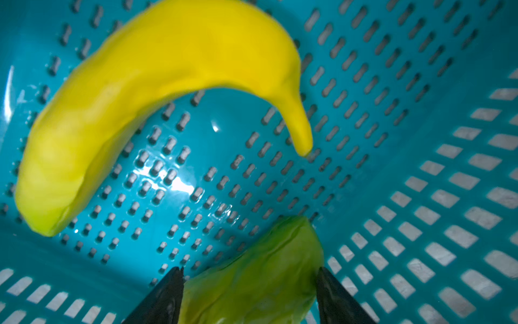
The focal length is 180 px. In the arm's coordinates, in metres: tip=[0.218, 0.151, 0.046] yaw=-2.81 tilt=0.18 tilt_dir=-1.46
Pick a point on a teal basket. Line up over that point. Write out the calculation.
Teal basket: at (396, 134)
Going straight down, the gripper lands at: (245, 218)
Gap right in the image ≈ 0.108 m
Gap up in the image ≈ 0.062 m
Image right, in the arm's axes = (cos(yaw), sin(yaw)) = (cos(-2.81), sin(-2.81)) = (-0.946, -0.326)
Image up, in the arm's axes = (-sin(yaw), cos(yaw)) = (0.326, -0.946)
Move = gap right · image right + gap up · image up = 0.108 · (-0.946, -0.326) + 0.062 · (0.326, -0.946) = (-0.082, -0.094) m
Target = tip + move = (0.218, 0.151) + (-0.082, -0.094) = (0.136, 0.057) m
Distance to move = √((-0.082)² + (-0.094)²) = 0.125 m
Lined up before the move (within 0.02 m)? 0.125 ≥ 0.02, so no
